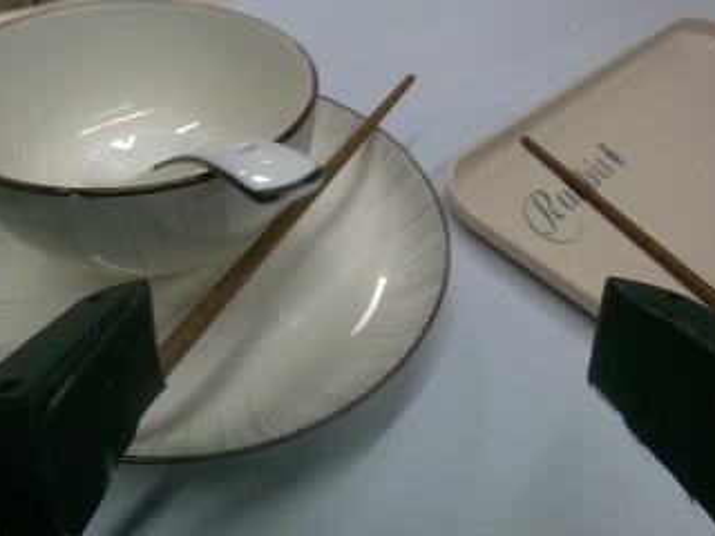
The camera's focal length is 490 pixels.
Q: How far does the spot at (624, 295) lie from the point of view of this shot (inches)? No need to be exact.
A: 3 inches
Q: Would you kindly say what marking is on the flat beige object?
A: Dark decorative lettering
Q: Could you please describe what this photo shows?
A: Several pieces of tableware rest on a pale bluish surface, with a bowl and a spoon on a plate at the left and a beige tray at the upper right. One thin brown stick lies across the plate and another lies across the tray. Two dark gripper fingers reach in from the lower left and right edges.
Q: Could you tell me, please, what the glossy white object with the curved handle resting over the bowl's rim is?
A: It is a white spoon.
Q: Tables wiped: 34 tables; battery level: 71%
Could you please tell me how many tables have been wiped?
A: 34 tables have been wiped.
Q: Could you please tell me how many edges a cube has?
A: Twelve edges
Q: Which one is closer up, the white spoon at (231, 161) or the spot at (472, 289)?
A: The white spoon at (231, 161)
